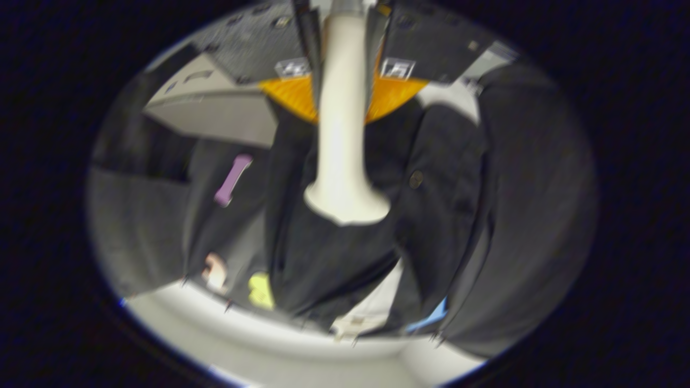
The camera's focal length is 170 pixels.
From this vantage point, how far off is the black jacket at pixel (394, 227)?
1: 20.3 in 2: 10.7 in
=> 2
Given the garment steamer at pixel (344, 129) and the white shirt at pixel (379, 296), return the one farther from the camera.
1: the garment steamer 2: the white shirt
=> 2
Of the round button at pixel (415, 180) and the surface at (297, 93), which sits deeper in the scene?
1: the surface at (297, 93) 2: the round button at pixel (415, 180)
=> 2
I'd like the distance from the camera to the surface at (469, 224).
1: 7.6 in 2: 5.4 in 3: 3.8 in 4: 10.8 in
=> 4
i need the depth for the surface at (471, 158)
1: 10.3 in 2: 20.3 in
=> 1
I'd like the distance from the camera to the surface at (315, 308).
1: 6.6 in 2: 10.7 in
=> 2
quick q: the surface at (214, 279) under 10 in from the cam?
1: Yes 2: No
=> 2
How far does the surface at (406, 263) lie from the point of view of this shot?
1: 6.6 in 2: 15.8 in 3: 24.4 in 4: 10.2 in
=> 4
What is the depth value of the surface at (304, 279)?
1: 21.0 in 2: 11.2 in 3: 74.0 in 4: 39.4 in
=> 2
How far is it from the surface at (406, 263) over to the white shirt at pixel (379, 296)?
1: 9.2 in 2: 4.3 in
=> 2
